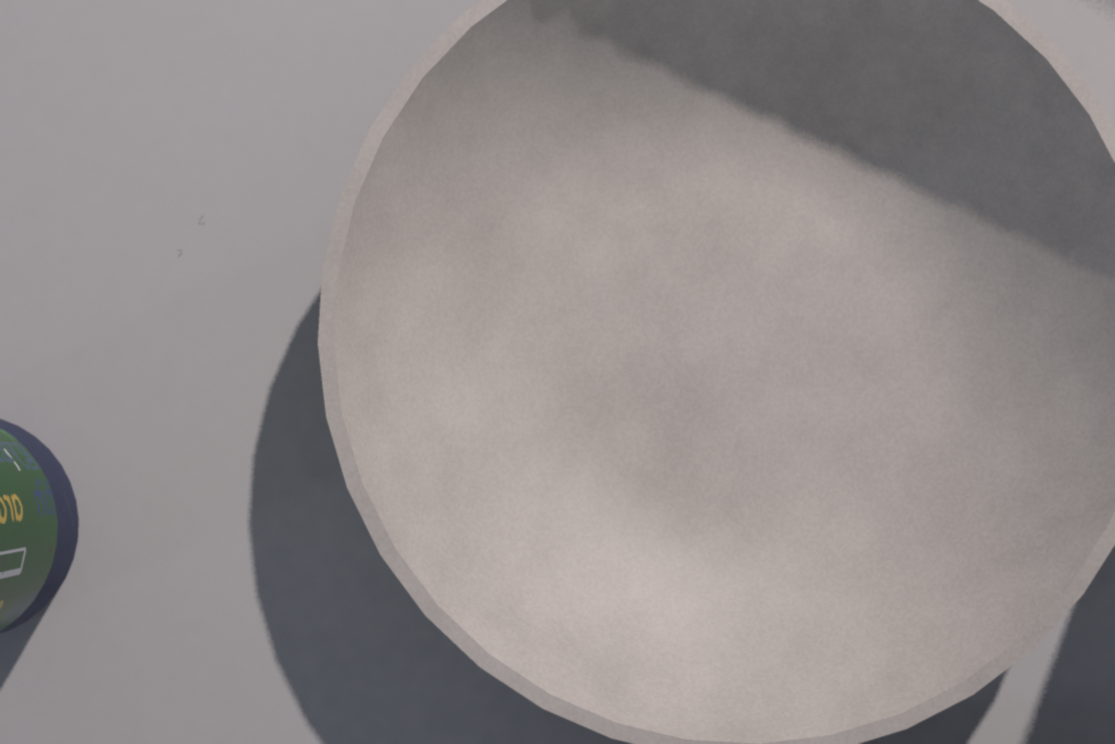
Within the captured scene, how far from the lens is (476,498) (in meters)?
0.327

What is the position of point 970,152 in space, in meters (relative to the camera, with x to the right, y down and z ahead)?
(0.084, -0.044, 0.330)

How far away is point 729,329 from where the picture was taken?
341mm

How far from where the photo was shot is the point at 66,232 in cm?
34.6

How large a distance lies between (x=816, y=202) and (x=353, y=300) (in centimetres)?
10.0

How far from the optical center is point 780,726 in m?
0.308

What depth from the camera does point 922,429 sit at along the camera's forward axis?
33.9 cm

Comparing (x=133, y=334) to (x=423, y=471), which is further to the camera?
(x=133, y=334)

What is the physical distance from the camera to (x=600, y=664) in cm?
31.6

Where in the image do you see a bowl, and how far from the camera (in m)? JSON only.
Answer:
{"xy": [733, 355], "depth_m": 0.340}

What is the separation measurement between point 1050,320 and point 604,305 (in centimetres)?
9.0

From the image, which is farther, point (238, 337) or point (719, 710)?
point (238, 337)

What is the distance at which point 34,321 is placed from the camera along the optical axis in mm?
345

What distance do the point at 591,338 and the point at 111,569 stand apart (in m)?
0.112

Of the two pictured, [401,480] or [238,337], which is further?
[238,337]

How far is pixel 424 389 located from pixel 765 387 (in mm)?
71

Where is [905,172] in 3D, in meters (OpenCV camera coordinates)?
(0.072, -0.041, 0.338)

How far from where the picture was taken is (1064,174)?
0.319m
